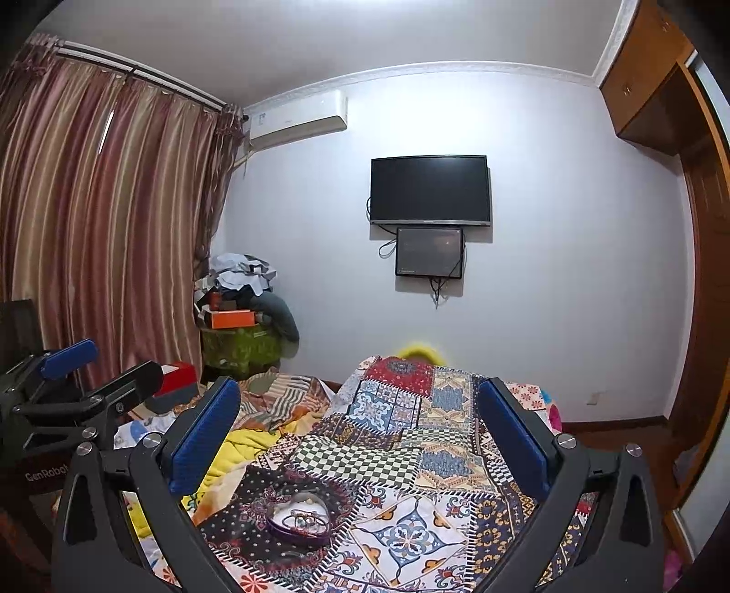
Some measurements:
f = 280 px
depth of the dark TV at (430, 190) (m): 1.57
the point at (450, 407) distance to camera (m): 0.84
estimated 3D distance, the point at (450, 407) to the dark TV at (430, 190) (m): 1.25
the point at (594, 275) z-depth (m): 1.27
viewer distance to the point at (345, 506) (m): 0.40
estimated depth of the point at (305, 239) (m): 1.97
